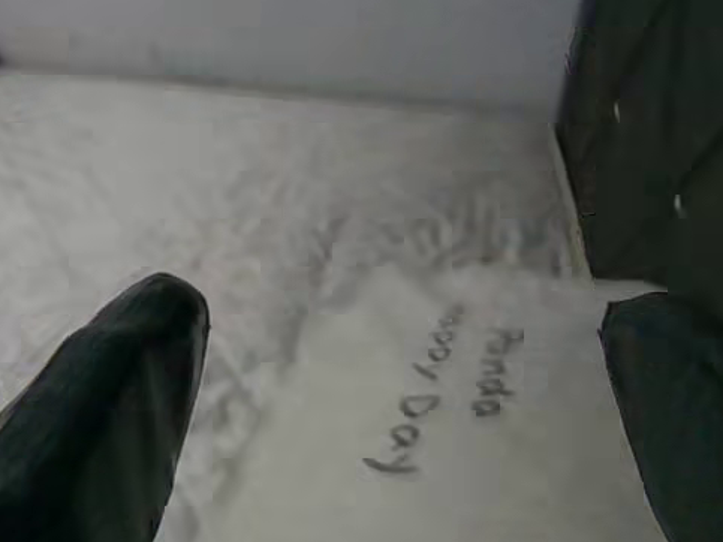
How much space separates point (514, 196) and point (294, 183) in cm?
33.1

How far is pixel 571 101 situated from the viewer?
1021mm

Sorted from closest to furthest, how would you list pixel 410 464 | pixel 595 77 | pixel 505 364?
pixel 410 464, pixel 505 364, pixel 595 77

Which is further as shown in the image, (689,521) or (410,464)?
(410,464)

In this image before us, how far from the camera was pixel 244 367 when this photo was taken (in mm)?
602

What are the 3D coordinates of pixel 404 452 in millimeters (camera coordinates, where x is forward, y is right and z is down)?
(322, 23, 97)

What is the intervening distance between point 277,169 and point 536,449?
2.421ft

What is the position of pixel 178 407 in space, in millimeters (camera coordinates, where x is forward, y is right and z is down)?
(90, -27, 20)

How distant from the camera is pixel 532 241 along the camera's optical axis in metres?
0.812

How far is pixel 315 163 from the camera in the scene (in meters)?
0.990

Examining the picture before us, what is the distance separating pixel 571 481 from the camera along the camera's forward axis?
29.9 centimetres

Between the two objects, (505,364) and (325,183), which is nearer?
(505,364)

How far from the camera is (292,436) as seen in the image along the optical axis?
0.340 meters

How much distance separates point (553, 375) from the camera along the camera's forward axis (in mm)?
362

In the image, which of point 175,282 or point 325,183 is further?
point 325,183

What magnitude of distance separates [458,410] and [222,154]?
0.774 metres

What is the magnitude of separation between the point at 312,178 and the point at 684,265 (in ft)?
1.908

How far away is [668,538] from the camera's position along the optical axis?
8.6cm

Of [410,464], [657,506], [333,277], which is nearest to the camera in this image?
[657,506]

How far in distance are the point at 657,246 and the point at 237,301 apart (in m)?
0.433

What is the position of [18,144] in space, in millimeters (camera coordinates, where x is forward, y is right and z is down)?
(1028, -579, -213)

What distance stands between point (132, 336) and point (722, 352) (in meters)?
0.074

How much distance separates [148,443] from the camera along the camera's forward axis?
76mm
